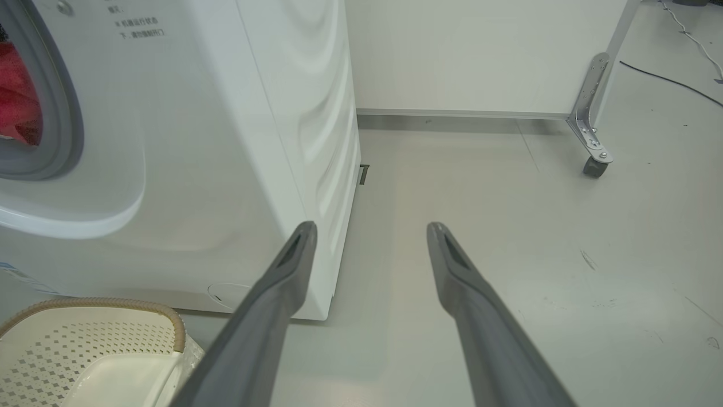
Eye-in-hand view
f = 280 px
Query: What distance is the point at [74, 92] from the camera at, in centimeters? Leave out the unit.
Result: 20
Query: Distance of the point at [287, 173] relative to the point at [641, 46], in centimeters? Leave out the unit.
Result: 177
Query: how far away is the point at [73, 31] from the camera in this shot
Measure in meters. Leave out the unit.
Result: 0.16
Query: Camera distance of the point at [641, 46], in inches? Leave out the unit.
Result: 47
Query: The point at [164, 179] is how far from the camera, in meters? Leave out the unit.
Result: 0.23
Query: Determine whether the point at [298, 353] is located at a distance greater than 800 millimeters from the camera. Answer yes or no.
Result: No
